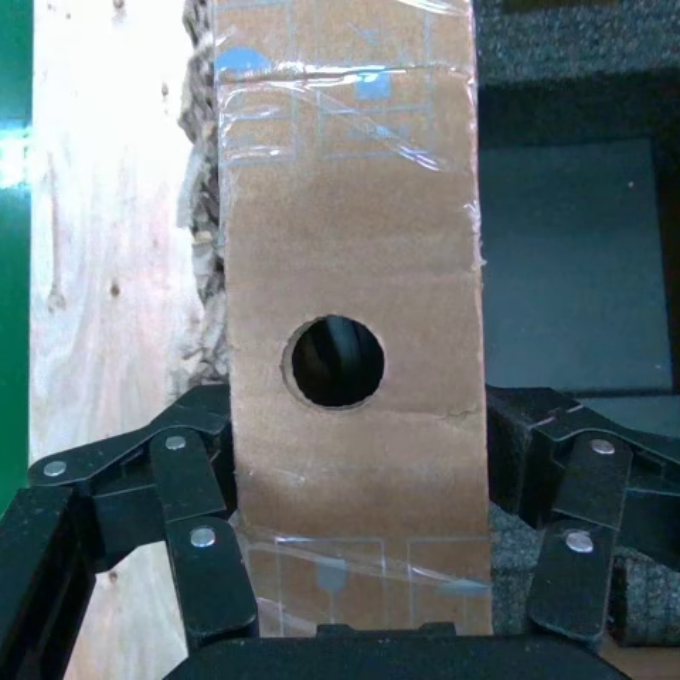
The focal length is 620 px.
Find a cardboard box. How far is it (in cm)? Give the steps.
Position in the image: (344, 74)
Endpoints: (229, 320), (479, 312)
Apparent span = √((479 - 229)² + (320 - 312)²) = 250 px
Actual span ≈ 5.2 cm
Depth = focal length × actual span / apparent span = 620 × 5.2 / 250 = 12.9 cm
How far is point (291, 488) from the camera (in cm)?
13.0
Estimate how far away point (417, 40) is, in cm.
12.3
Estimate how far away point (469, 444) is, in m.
0.127
